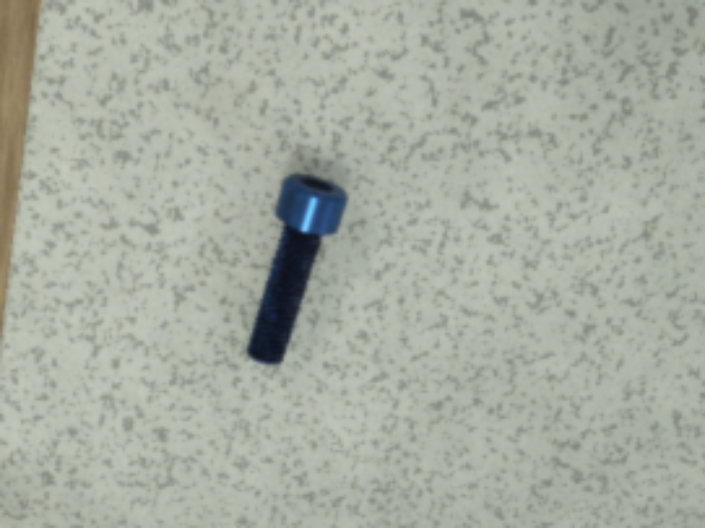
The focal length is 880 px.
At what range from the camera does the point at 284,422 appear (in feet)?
1.23

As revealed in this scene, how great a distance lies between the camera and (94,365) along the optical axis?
357 millimetres

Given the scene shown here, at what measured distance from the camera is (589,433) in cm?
38.9

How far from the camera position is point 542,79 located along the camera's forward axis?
1.094 feet

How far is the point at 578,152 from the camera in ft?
1.13

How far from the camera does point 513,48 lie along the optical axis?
1.079ft

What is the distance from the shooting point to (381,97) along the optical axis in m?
0.33

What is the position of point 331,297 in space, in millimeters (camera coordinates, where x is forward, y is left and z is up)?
(356, 9, -14)

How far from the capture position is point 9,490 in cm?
37.5

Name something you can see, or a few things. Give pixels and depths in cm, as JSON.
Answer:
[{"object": "bolt", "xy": [295, 261], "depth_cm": 32.8}]
